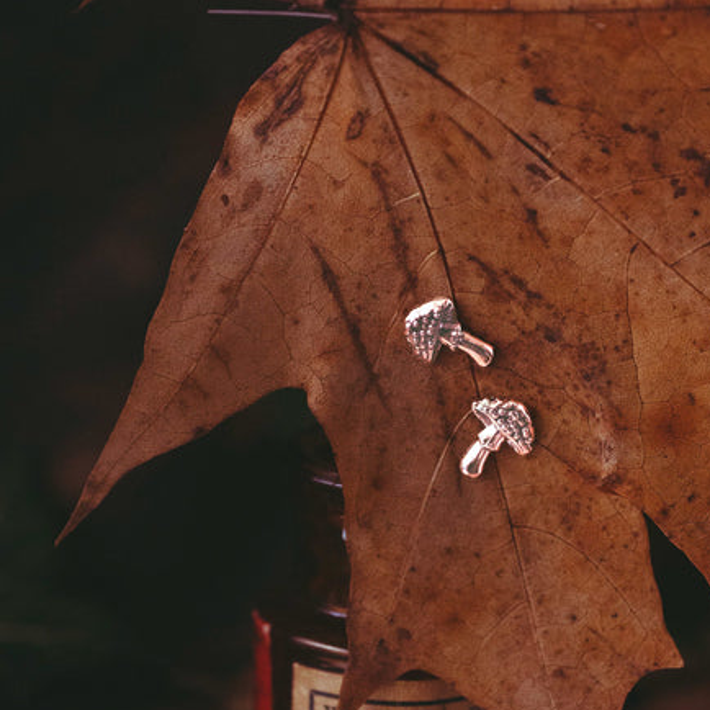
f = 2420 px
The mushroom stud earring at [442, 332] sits 0.276 m from the camera.
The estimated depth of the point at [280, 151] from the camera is 0.282 m.
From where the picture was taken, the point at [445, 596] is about 0.279 m away.
